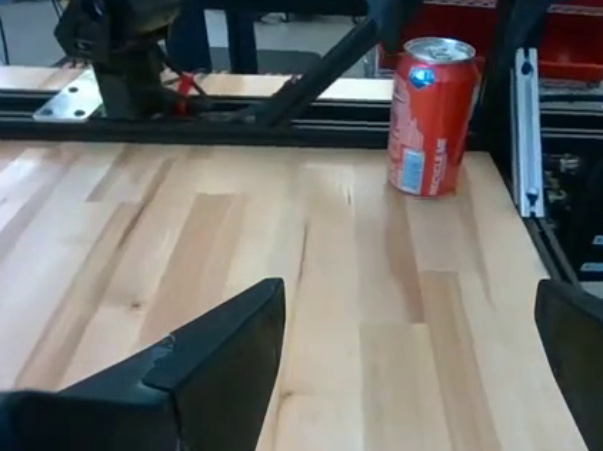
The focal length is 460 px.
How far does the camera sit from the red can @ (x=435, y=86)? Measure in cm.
Approximately 33.7 centimeters.
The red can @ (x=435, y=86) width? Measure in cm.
It measures about 6.0 centimeters.
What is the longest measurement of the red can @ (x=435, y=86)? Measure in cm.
12.4 centimeters end to end.
